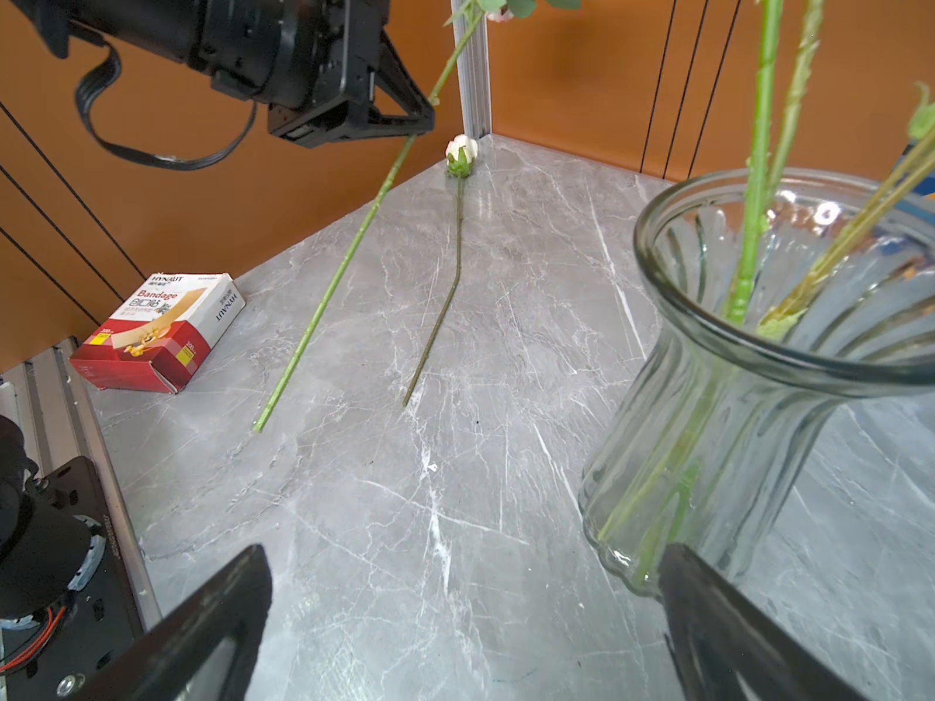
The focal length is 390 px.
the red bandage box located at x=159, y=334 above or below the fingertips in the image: above
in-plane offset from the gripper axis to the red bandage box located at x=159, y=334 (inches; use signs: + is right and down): -12.3, 3.7
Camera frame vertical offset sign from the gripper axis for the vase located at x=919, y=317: up
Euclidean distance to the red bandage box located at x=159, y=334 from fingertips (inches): 17.7
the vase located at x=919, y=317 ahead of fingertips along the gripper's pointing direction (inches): 1.8
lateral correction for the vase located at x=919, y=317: right
